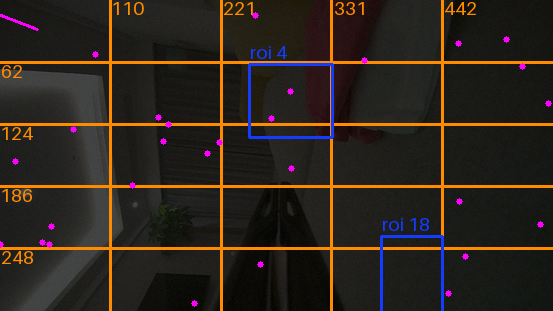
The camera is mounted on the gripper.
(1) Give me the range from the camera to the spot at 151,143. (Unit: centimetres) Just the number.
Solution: 358.8
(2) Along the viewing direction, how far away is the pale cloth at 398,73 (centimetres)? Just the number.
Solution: 15.0
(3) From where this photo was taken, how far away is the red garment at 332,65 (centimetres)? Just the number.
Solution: 17.8
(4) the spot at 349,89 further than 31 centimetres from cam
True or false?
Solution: false
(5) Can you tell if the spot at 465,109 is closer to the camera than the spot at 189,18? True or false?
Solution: true
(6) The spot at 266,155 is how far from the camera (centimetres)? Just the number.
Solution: 385.4
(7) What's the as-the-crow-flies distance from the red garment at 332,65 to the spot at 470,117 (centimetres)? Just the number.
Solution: 10.6
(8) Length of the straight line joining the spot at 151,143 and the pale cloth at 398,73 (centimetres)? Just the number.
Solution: 410.7
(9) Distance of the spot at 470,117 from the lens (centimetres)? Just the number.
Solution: 11.5
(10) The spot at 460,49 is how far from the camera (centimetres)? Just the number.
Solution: 12.3
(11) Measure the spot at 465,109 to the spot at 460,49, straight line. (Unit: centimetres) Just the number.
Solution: 3.8
